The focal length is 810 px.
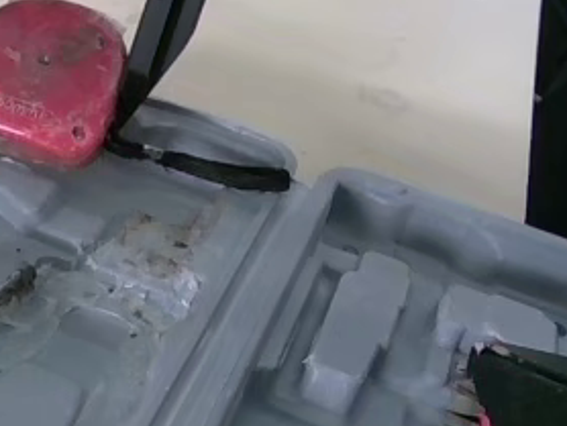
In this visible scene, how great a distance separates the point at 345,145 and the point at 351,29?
0.129 metres

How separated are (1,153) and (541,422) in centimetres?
21.9

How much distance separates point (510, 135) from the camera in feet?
1.307

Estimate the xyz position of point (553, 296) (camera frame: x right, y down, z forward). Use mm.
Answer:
(90, 29, 289)

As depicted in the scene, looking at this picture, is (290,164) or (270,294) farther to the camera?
(290,164)

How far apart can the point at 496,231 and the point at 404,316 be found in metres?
0.056

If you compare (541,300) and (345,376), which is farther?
(541,300)

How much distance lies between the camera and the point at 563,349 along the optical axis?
0.265 meters

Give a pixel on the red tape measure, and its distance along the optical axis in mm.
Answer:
(29, 82), 260 mm

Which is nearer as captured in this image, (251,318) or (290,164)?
(251,318)

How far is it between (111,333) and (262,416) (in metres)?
0.052

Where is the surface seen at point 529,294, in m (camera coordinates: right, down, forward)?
(0.082, 0.029, 0.289)

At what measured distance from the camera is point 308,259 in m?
0.262

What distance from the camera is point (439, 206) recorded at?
0.295m

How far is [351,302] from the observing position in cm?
24.7

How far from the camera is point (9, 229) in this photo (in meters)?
0.250

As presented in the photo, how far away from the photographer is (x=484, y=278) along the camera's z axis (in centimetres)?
29.0

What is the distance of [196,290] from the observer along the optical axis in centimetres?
24.4
